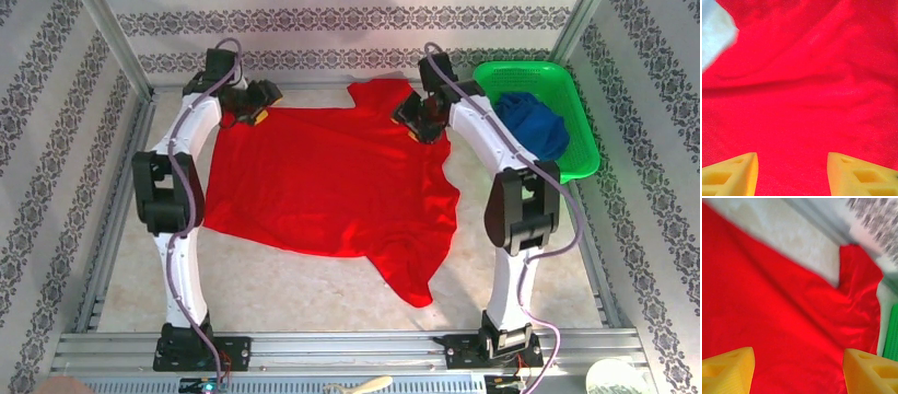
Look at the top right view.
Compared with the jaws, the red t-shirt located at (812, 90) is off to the right.
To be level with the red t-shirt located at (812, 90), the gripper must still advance 5.7 inches.
